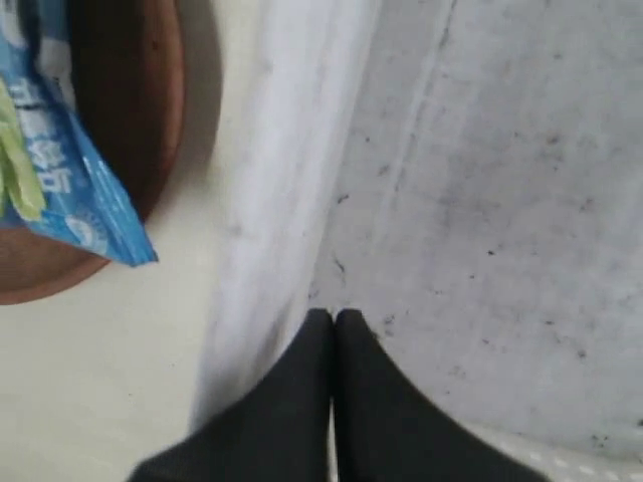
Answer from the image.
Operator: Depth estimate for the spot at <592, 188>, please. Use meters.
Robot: approx. 0.141 m
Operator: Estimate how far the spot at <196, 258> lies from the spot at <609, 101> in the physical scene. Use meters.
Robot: approx. 0.129 m
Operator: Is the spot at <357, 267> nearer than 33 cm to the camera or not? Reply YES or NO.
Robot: YES
